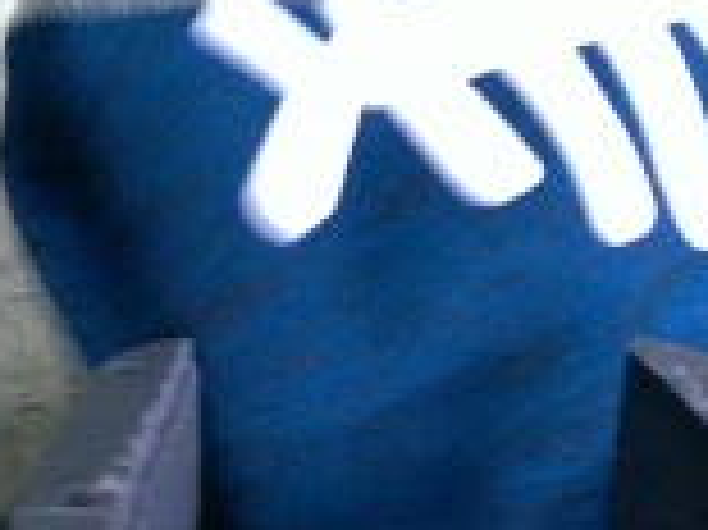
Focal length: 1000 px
Prompt: How far is the spot at (x=559, y=47) from the bold white fishbone design seen at (x=545, y=93)? Answer in centimeters.
Response: 1.0 centimeters

Prompt: What depth does the camera see the bold white fishbone design seen at (x=545, y=93) at?
Options: 17.2 centimeters | 37.8 centimeters
Response: 17.2 centimeters

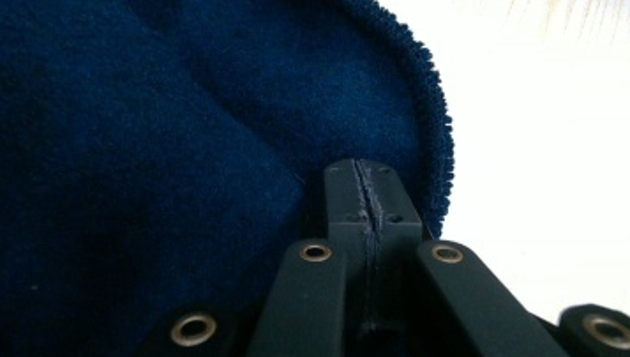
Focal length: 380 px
Prompt: How far is the spot at (x=590, y=243) from the spot at (x=359, y=311)?
Options: 9.9 centimeters | 4.7 centimeters
Response: 9.9 centimeters

Prompt: What depth does the camera see the spot at (x=590, y=243) at?
Options: 12.7 centimeters | 4.5 centimeters | 7.5 centimeters | 2.7 centimeters
Response: 12.7 centimeters

